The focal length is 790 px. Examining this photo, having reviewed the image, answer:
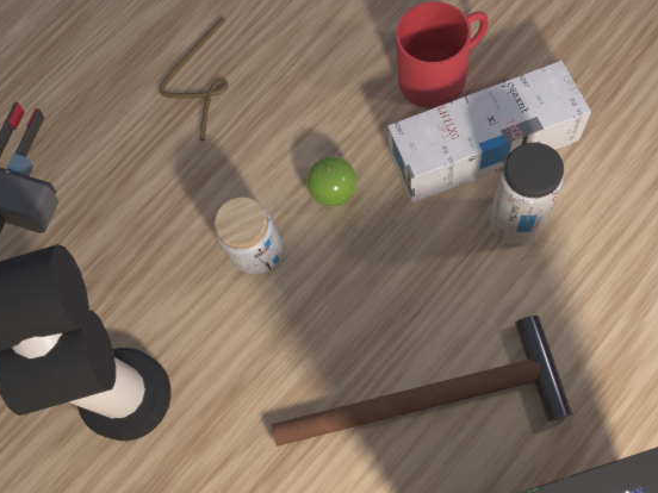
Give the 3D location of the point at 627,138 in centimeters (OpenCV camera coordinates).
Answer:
(35.4, -12.8, 94.3)

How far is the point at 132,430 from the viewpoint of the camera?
85.0cm

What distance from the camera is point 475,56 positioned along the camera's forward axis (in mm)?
1002

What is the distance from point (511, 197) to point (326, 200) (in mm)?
222

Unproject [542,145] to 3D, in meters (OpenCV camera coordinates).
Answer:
(0.213, -0.100, 0.790)

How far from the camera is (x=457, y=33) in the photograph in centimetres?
95.1

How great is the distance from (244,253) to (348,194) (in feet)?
0.481

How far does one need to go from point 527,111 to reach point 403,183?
16.5 centimetres

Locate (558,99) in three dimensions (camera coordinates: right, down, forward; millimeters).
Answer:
(258, -165, 891)

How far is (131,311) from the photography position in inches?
36.76

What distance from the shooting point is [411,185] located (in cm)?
89.3

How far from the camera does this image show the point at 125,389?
2.656 ft

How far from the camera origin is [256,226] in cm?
84.6

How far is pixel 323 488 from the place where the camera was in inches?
33.16

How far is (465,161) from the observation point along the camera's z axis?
88.5cm
